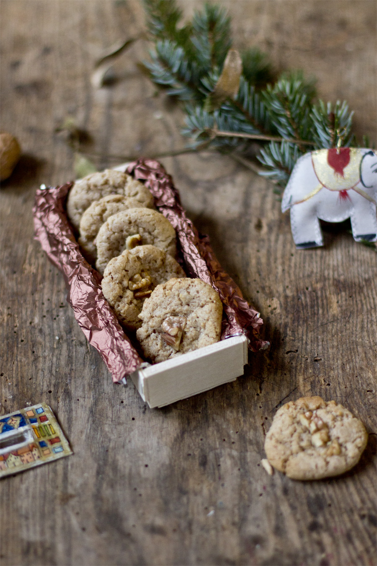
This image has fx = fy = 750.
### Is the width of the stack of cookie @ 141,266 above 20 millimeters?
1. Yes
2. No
1.

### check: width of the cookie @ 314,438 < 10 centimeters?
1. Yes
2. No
1.

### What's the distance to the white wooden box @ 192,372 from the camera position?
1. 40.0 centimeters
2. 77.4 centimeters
1.

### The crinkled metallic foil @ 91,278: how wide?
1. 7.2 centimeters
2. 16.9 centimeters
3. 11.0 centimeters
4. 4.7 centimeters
3.

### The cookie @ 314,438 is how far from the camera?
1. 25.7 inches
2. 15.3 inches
2.

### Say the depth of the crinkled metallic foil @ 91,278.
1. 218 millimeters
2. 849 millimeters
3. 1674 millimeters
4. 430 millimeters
4.

